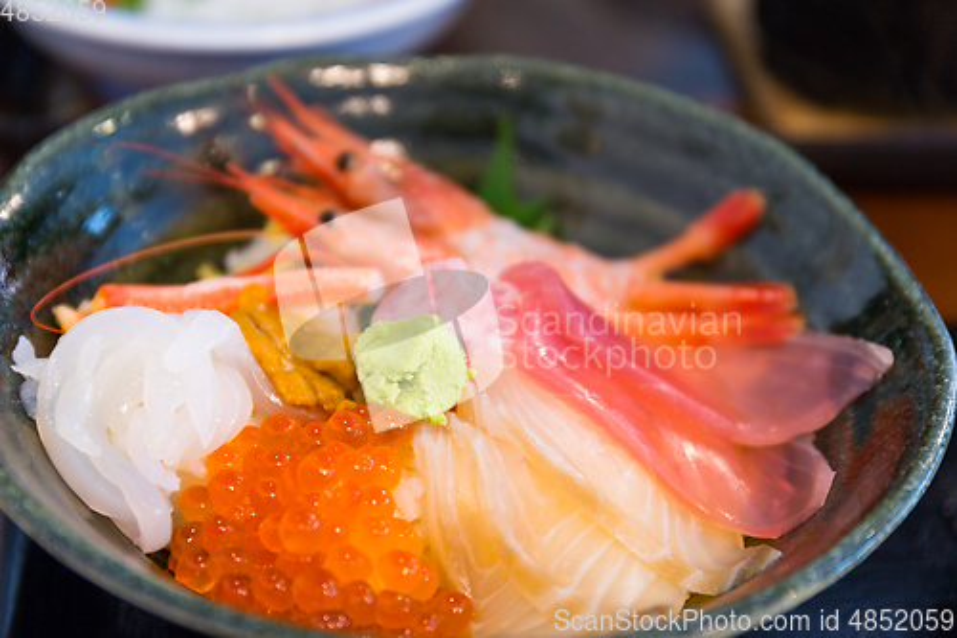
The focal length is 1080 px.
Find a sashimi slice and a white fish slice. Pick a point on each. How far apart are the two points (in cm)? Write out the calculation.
Sashimi slice: pixel (657, 412), depth ≈ 17.2 cm
White fish slice: pixel (523, 539), depth ≈ 15.5 cm
Difference in the image plane ≈ 2.8 cm
Depth difference = 17.2 - 15.5 = 1.7 cm
Distance = √(difference in the image plane² + depth difference²) = √(2.8² + 1.7²) = 3.3 cm
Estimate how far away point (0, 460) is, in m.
0.143
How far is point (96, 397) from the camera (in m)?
0.155
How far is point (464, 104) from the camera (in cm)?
22.8
